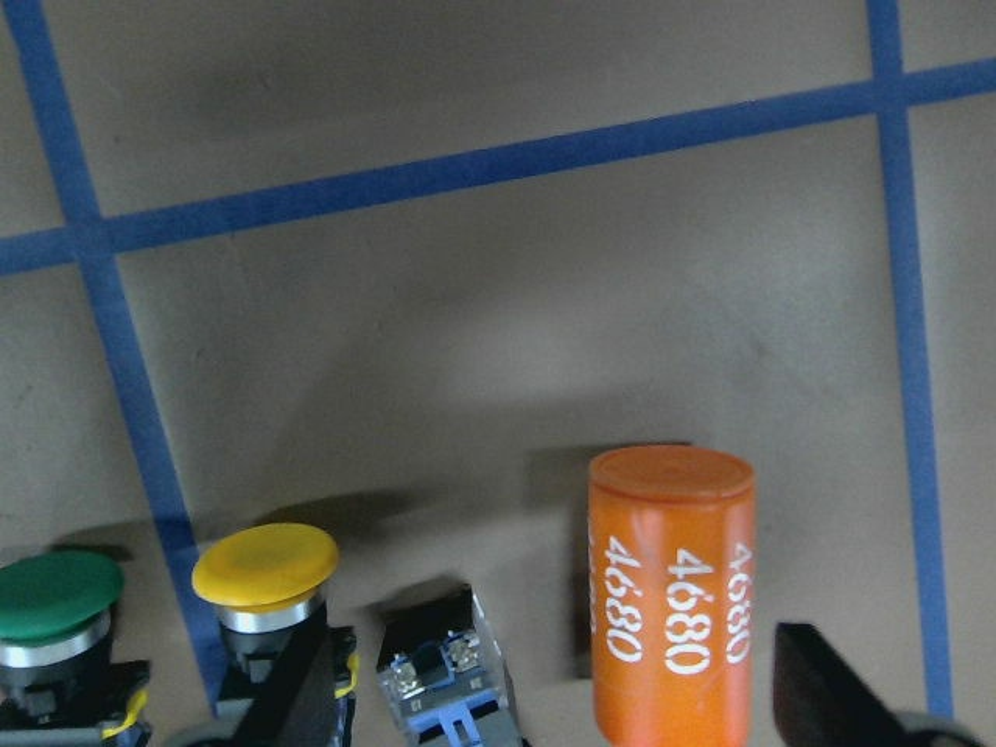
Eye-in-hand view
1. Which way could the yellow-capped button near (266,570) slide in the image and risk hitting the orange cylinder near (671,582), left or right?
Right
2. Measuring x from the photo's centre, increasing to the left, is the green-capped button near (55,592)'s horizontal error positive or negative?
Positive
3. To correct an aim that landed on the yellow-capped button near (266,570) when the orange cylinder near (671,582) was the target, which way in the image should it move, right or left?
Right
